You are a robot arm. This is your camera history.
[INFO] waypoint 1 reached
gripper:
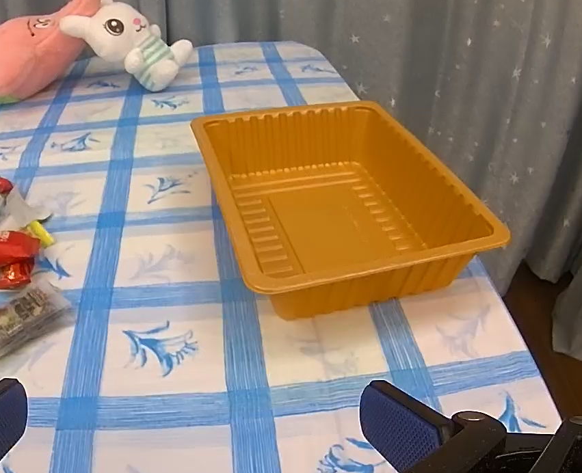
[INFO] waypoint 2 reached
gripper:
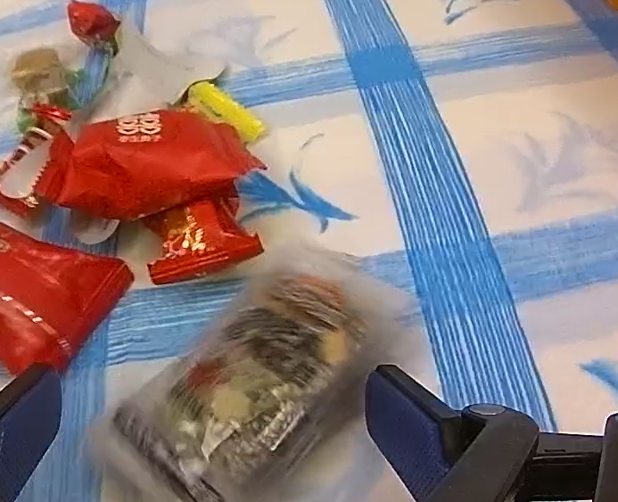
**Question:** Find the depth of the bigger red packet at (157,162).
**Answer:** roughly 19.3 cm

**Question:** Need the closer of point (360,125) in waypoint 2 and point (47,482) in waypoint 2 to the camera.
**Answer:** point (47,482) in waypoint 2

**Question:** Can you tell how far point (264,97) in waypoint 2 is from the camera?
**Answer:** roughly 26.1 cm

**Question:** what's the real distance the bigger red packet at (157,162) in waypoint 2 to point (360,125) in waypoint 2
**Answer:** roughly 8.5 cm

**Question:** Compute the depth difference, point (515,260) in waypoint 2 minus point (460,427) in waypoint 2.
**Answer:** roughly 9.8 cm

